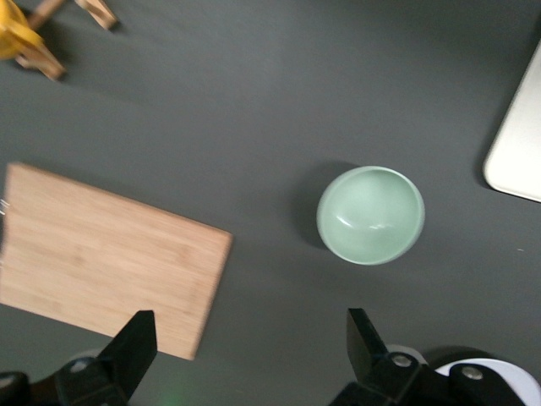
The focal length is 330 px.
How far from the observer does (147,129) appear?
461mm

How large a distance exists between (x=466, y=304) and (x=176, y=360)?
492 millimetres

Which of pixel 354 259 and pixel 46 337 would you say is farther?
pixel 46 337

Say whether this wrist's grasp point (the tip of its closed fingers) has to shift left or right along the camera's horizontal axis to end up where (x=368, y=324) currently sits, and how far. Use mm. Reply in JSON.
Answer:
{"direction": "right", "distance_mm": 49}

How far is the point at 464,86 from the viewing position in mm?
435

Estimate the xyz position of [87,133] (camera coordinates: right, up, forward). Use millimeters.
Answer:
(-265, 105, 464)

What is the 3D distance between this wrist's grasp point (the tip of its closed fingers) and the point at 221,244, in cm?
33.3

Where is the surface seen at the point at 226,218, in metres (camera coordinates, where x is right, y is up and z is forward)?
(-0.069, -0.018, 0.494)

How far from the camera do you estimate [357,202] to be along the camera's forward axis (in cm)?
47.1

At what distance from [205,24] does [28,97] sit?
27.0 centimetres

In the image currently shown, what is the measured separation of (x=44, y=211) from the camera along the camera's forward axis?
0.485 meters

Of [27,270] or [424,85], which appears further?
[27,270]

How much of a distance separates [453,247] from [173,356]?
1.614 feet

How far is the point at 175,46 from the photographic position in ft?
1.413

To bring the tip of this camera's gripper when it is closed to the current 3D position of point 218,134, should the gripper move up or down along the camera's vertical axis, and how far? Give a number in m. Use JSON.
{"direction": "up", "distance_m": 0.164}

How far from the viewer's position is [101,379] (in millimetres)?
97

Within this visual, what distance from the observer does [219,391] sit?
581 millimetres

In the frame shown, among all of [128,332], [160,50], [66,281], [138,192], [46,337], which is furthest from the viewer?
[46,337]

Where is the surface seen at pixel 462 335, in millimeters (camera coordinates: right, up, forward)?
(314, -213, 537)

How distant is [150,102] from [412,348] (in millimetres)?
564

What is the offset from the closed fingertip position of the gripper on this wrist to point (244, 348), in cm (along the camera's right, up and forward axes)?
(-3.8, -18.0, 39.1)

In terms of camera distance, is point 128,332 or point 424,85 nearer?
point 128,332

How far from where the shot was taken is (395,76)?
17.09 inches

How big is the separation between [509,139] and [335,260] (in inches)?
11.64

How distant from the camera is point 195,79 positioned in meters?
0.442

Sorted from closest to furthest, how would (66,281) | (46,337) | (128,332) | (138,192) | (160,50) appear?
(128,332) → (160,50) → (138,192) → (66,281) → (46,337)

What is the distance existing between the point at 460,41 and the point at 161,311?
1.902 feet
